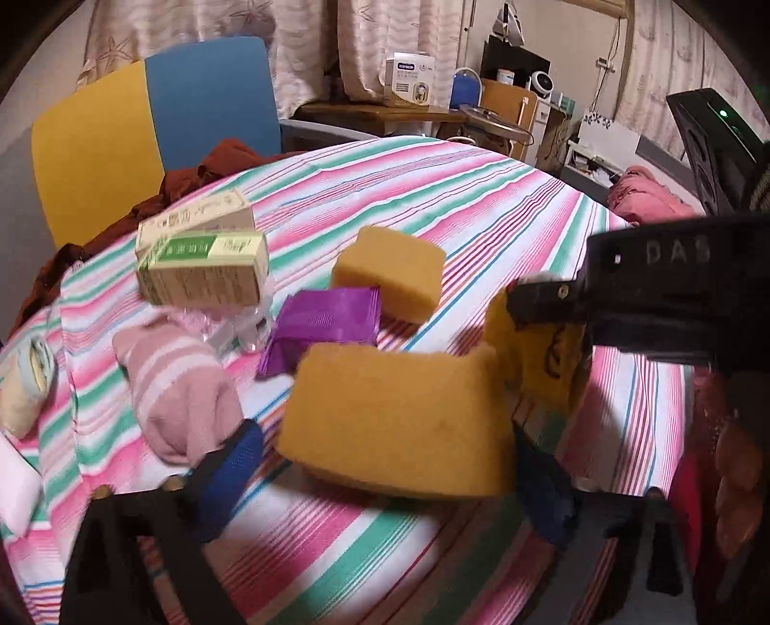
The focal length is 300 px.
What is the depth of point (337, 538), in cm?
10.0
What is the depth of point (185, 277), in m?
0.12
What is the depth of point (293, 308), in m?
0.15
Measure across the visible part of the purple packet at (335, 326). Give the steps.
Physical size ≈ 5.8 cm
Endpoints: (269, 337), (379, 319)
Size in pixels = √((379 - 269)² + (337 - 319)²) = 111 px
